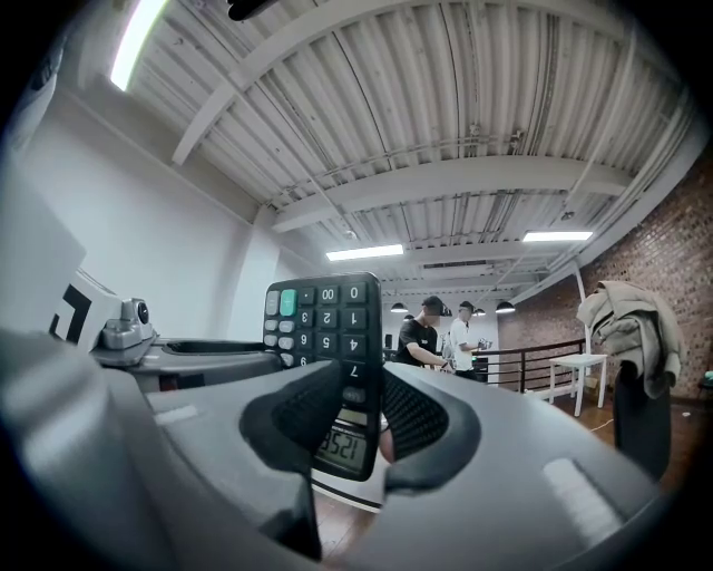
Pixel 517,331 or pixel 419,131: which one is farther away from the camera? -> It's pixel 517,331.
Which one is more in the foreground, pixel 371,259 or pixel 490,153? -> Pixel 490,153 is nearer.
Which object, pixel 252,294 or pixel 296,261, has more distance to the camera? -> Pixel 296,261 is further away.
Pixel 506,262 — depth (m)? -> It's about 3.21 meters away.
